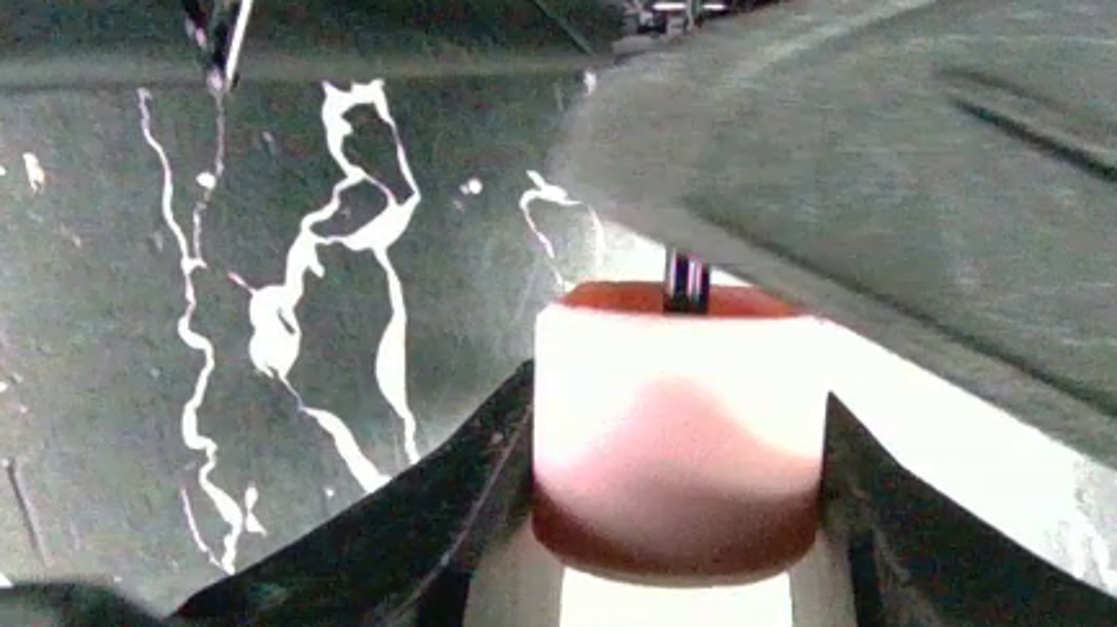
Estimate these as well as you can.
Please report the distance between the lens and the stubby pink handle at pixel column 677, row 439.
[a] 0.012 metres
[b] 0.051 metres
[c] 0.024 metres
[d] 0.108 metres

d

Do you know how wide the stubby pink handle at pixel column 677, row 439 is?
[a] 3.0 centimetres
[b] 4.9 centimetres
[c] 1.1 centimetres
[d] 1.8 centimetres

a

